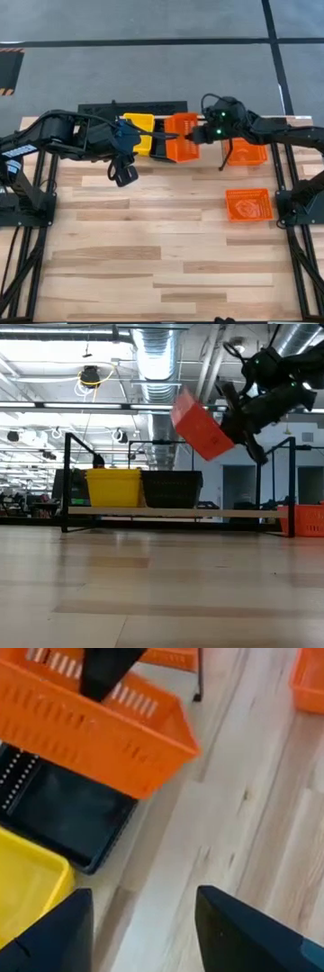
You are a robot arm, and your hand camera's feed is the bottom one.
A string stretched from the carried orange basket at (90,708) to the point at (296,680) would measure 322 millimeters.
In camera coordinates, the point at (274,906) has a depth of 454 millimeters.
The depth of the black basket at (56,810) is 476 millimeters.
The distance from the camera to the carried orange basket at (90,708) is 260 millimeters.
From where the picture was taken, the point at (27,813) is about 477 millimeters away.
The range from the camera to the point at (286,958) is 69 millimeters.
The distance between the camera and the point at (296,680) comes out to 503 millimeters.
